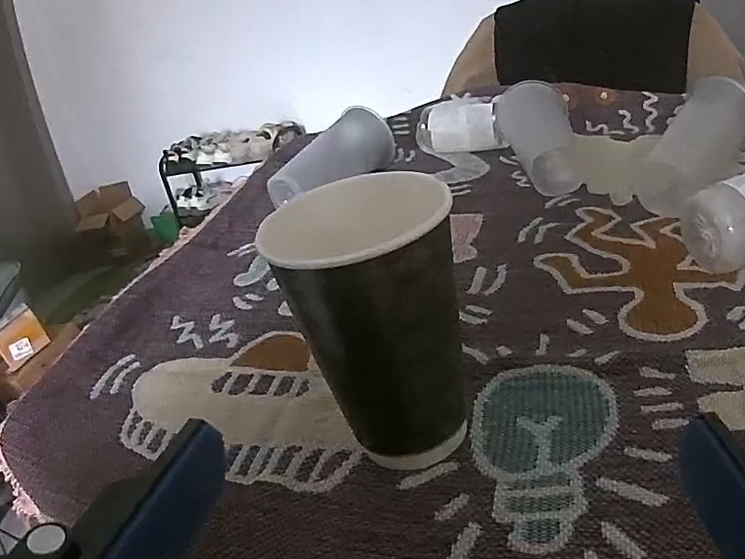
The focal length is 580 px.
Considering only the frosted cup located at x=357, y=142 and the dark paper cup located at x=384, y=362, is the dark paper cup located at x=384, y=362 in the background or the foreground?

The foreground.

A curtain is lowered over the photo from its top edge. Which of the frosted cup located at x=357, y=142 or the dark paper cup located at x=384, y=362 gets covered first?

The frosted cup.

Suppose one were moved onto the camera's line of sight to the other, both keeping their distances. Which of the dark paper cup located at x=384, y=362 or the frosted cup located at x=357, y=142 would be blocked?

The frosted cup.

